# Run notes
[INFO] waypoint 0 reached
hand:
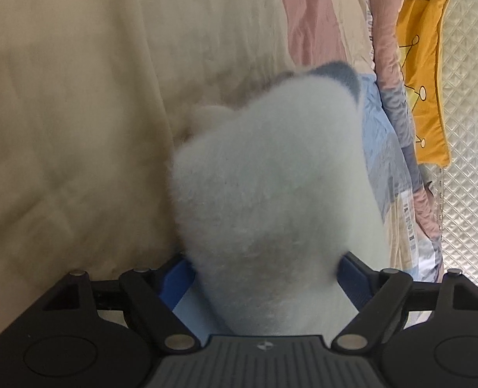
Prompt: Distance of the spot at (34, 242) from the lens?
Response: 88 millimeters

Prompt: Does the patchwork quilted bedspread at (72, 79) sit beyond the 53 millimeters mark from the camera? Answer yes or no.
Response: Yes

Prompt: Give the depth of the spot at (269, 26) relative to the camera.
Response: 218 millimeters

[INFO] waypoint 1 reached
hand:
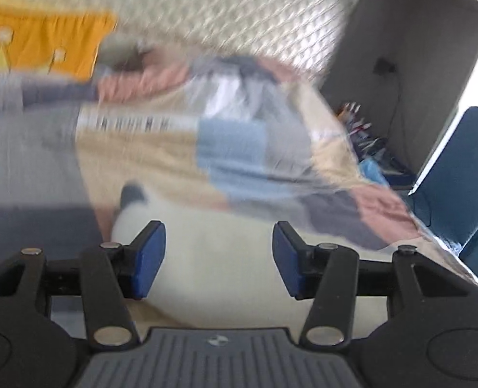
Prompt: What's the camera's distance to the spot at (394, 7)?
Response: 1392 millimeters

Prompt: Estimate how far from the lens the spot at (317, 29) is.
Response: 1271 millimeters

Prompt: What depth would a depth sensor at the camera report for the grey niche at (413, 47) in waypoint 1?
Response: 1472 millimeters

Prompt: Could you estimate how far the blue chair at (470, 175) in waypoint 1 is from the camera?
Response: 1291 millimeters

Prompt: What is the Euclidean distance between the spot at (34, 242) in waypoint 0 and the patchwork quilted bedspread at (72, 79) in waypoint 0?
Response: 64 millimeters

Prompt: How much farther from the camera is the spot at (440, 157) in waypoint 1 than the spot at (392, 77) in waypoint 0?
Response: 851 millimeters

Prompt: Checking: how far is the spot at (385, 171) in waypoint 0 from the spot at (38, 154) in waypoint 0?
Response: 649 millimeters

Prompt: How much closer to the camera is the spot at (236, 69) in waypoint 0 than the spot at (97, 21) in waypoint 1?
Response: 645 millimeters

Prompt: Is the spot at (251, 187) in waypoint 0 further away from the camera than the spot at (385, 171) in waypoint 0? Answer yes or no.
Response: No

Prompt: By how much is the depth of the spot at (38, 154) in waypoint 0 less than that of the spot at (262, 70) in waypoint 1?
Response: 928 millimeters

